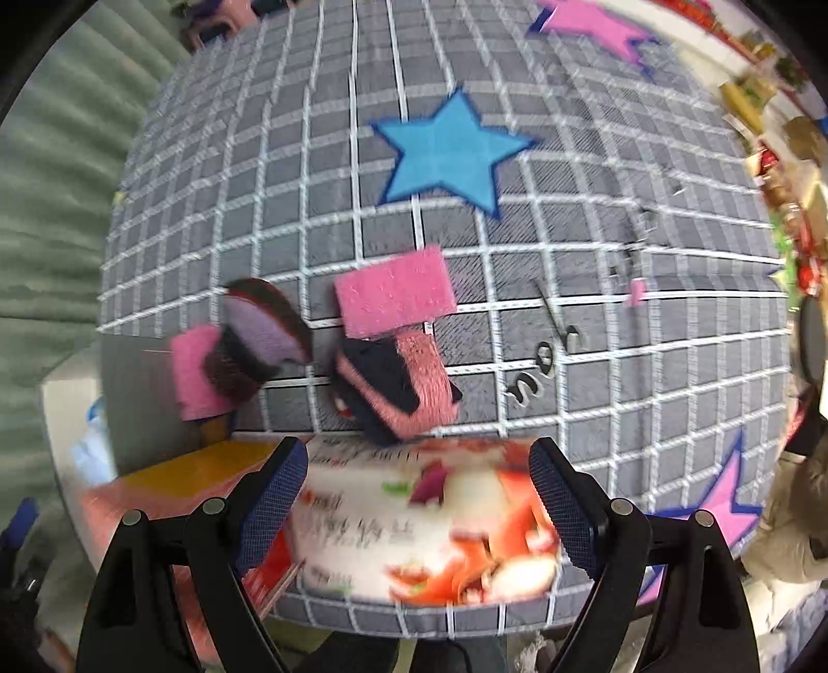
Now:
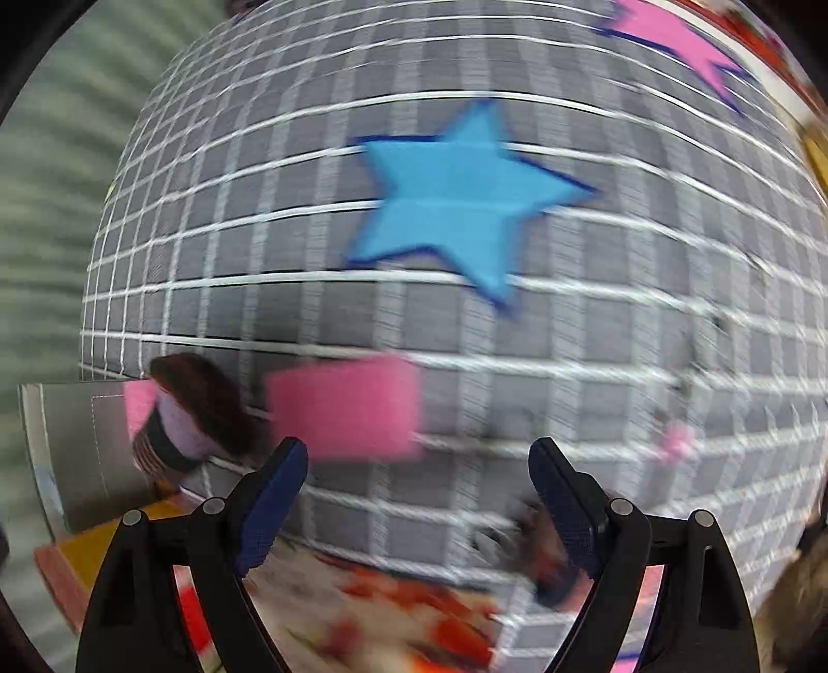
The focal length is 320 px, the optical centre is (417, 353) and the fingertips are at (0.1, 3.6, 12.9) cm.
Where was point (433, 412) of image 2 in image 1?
[465, 287]
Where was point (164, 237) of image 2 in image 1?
[202, 216]
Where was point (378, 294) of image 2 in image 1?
[405, 217]
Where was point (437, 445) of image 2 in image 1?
[473, 310]
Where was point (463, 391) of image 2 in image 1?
[483, 269]
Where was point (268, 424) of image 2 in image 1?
[332, 329]
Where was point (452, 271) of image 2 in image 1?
[456, 197]
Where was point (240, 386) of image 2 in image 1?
[303, 306]
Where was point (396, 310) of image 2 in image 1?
[421, 225]
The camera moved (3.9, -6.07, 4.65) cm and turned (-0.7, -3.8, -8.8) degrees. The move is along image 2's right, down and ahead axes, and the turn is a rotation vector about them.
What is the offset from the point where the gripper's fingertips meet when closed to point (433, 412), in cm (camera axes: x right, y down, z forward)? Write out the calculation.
In image 1: (465, 287)
Lens distortion: small
Corrected for the turn = (465, 287) rotated by (0.7, 3.8, 8.8) degrees = (497, 292)
Parallax in y = 292 - 412 = -120 px
Pixels from centre = 292 - 353 = -61 px
Depth = (focal length * move down - pixels from centre * move ahead) / parallax = (320 * (-6.07) - (-61) * 4.65) / (-120) = (-1942.4 - (-283.65)) / (-120) = -1658.75 / (-120) = 13.8 cm
Right of the camera = (x - centre x) * depth / focal length = (433 - 417) * 13.8 / 320 = 0.7 cm
Down from the camera = (y - centre y) * depth / focal length = (412 - 353) * 13.8 / 320 = 2.5 cm
Offset = (right, down, depth) - fingertips = (0.7, 2.5, 13.8) - (0.1, 3.6, 12.9) = (0.6, -1.1, 0.9) cm
If I closed now, would that point be between the fingertips? maybe
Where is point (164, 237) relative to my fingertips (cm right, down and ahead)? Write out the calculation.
In image 1: (202, 216)
Lens distortion: too large to triangulate
Estimated depth ~ 17.3 cm
Right of the camera ~ -19.0 cm
Down from the camera ~ -8.7 cm
Offset = (right, down, depth) - fingertips = (-19.0, -8.7, 17.3) - (0.1, 3.6, 12.9) = (-19.1, -12.3, 4.4) cm
If I closed now, would that point be between the fingertips? no
